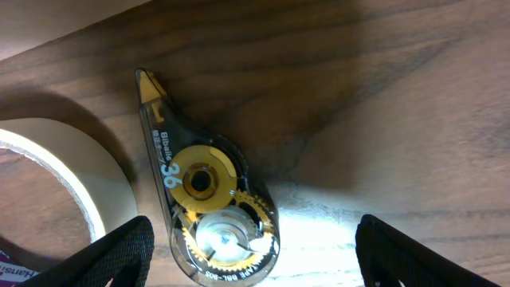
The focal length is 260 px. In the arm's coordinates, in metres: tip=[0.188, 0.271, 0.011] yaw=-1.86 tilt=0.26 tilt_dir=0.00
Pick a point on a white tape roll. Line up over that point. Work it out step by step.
White tape roll: at (64, 175)
Going straight down, the gripper lands at: (254, 220)
Gap right in the image ≈ -0.069 m
Gap up in the image ≈ 0.022 m
Image right, in the arm's axes = (cos(yaw), sin(yaw)) = (cos(-1.86), sin(-1.86)) = (-0.285, -0.958)
Image up, in the arm's axes = (-sin(yaw), cos(yaw)) = (0.958, -0.285)
Move = gap right × image right + gap up × image up = -0.069 × (-0.285, -0.958) + 0.022 × (0.958, -0.285) = (0.041, 0.060) m
Target = tip + move = (0.188, 0.271) + (0.041, 0.060) = (0.229, 0.331) m
Length of the move = √(0.041² + 0.060²) = 0.073 m
Lined up already (within 0.02 m)? 0.073 ≥ 0.02, so no
